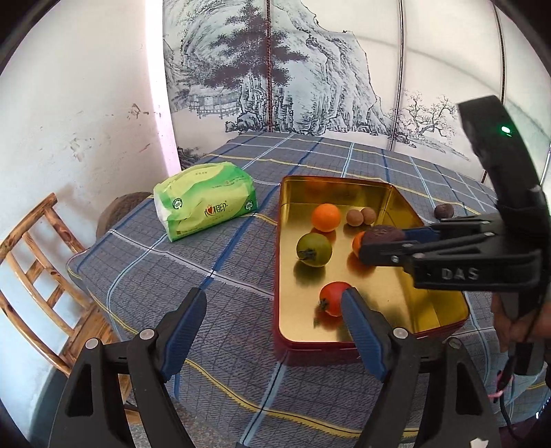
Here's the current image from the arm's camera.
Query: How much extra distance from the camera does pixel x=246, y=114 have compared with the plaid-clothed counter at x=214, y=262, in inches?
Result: 20.9
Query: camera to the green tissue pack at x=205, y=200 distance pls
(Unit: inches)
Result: 10.1
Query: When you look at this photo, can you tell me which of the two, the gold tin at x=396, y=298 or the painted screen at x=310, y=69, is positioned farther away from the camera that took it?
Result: painted screen
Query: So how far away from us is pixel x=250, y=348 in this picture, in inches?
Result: 6.2
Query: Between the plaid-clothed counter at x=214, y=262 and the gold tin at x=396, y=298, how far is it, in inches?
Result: 8.1
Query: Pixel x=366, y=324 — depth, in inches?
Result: 3.1
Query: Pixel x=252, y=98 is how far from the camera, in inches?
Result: 28.1
